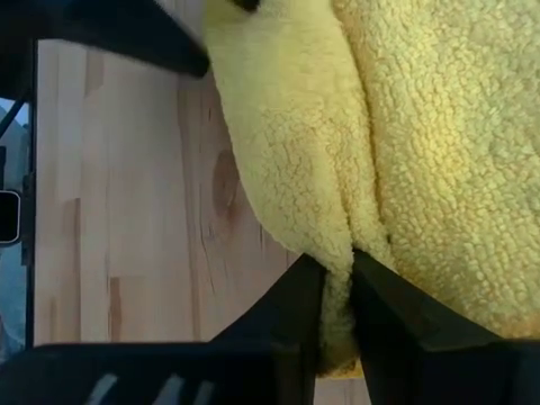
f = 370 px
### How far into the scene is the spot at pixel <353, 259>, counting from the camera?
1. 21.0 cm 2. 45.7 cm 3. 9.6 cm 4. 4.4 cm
3

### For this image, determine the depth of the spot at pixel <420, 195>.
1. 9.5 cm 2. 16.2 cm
1

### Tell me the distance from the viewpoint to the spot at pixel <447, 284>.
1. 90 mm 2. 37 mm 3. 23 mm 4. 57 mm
1

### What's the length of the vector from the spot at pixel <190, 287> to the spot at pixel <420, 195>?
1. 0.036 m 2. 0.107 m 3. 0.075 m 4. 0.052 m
2

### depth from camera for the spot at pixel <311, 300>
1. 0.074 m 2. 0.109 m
1

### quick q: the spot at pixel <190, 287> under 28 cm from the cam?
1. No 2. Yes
2

